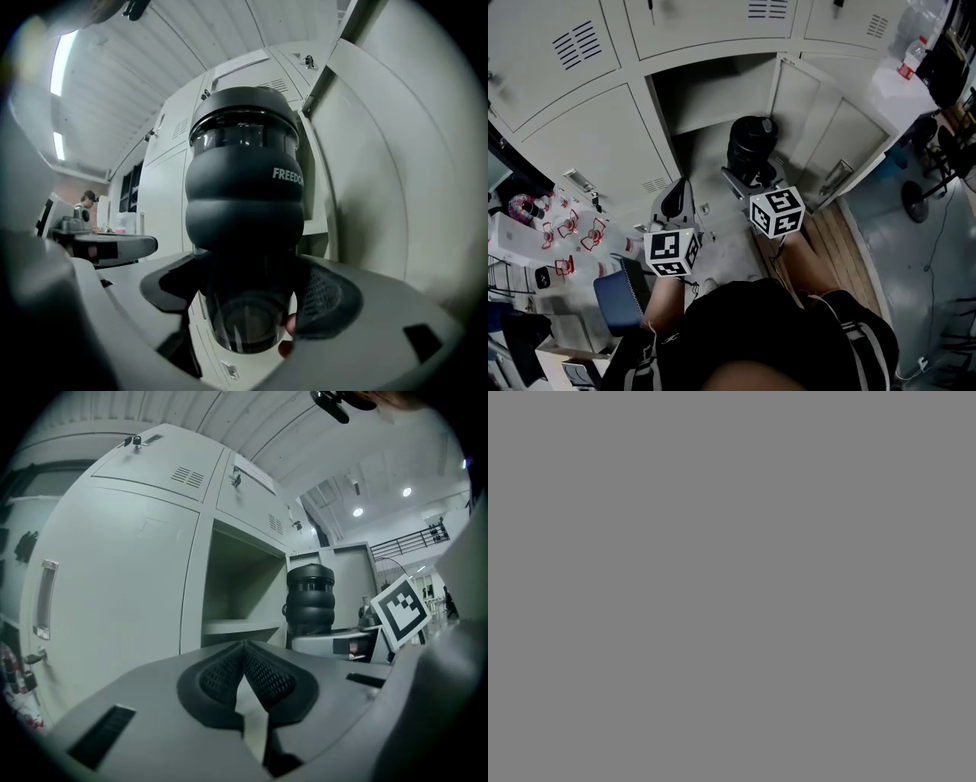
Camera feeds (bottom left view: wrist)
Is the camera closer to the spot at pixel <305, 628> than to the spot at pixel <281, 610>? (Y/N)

Y

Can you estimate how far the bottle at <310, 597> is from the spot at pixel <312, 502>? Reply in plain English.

The bottle at <310, 597> lies at a distance from the spot at pixel <312, 502> of about 5603 mm.

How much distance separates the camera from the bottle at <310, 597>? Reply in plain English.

The camera is separated from the bottle at <310, 597> by 155 mm.

